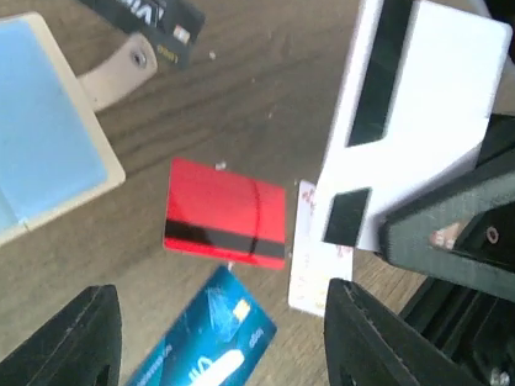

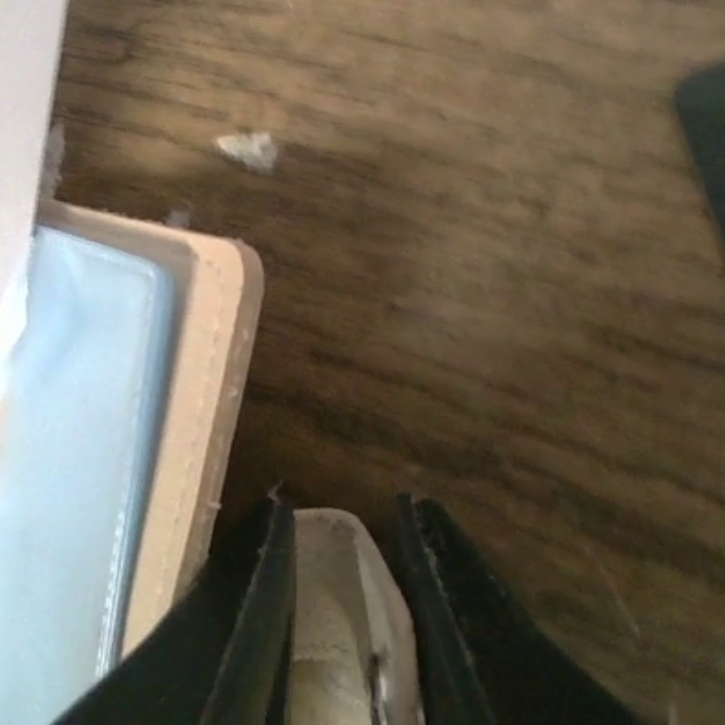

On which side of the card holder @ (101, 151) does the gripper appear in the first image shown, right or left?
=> Right.
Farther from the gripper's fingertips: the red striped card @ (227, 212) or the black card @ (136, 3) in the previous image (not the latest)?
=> The black card.
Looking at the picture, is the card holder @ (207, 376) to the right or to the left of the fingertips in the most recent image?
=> Left.
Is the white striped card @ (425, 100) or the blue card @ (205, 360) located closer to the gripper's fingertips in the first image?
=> The white striped card.
